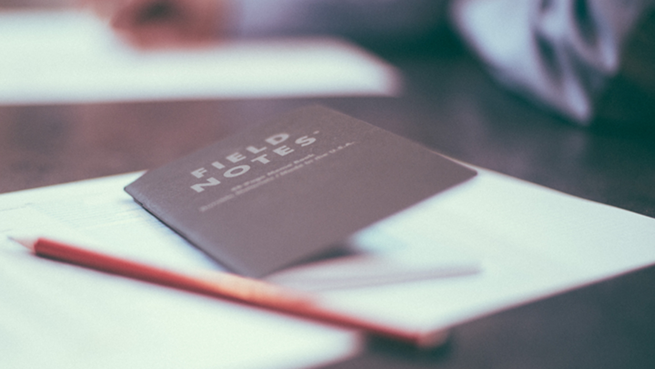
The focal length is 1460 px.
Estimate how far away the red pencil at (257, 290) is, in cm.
50.3
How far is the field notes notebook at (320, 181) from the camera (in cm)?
54.1
